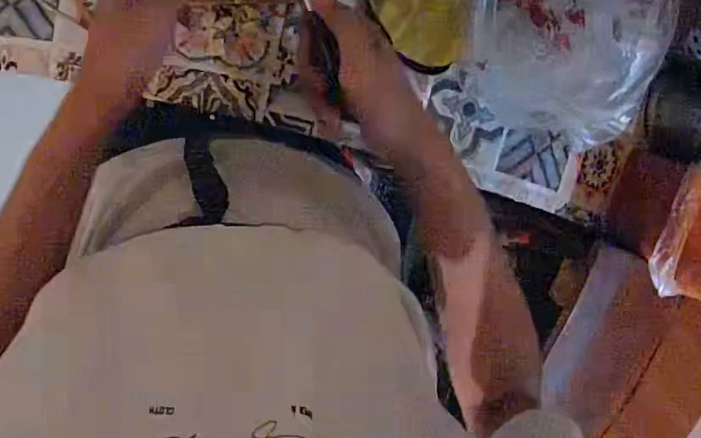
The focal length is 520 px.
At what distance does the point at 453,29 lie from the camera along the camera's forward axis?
0.466 m

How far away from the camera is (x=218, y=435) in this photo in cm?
20.7

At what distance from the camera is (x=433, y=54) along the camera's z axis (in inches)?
18.82

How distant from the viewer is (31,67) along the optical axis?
1.303ft

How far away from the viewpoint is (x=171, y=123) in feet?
1.477

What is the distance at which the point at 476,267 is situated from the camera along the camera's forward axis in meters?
0.392

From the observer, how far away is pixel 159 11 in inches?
16.07

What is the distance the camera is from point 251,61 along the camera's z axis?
17.69 inches

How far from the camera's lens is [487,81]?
19.99 inches
